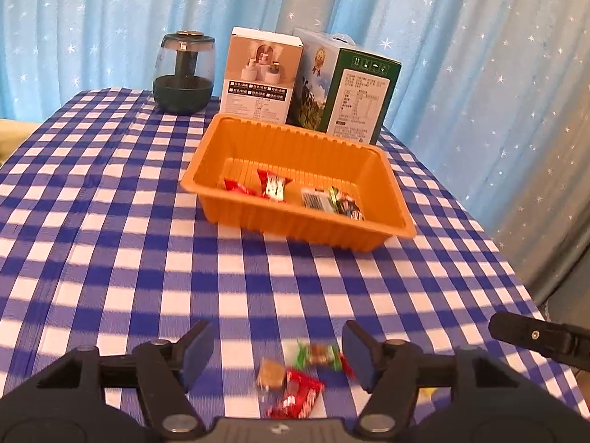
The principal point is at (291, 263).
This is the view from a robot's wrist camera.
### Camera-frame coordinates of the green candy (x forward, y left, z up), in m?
(0.284, -0.035, -0.097)

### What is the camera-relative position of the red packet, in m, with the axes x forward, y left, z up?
(0.250, -0.014, -0.121)

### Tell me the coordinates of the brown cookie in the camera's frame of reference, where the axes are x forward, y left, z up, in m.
(0.264, 0.007, -0.106)

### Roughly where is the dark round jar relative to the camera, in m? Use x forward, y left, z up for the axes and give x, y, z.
(0.593, 0.187, 0.338)

